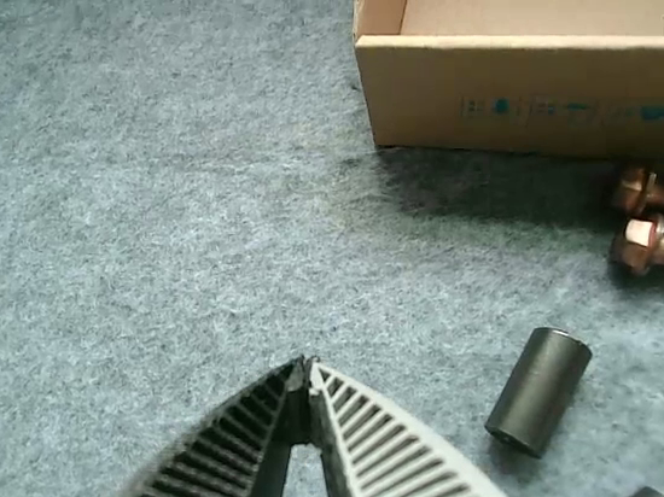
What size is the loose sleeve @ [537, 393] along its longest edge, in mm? 34mm.
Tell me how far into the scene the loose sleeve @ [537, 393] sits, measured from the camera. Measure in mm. 151mm.
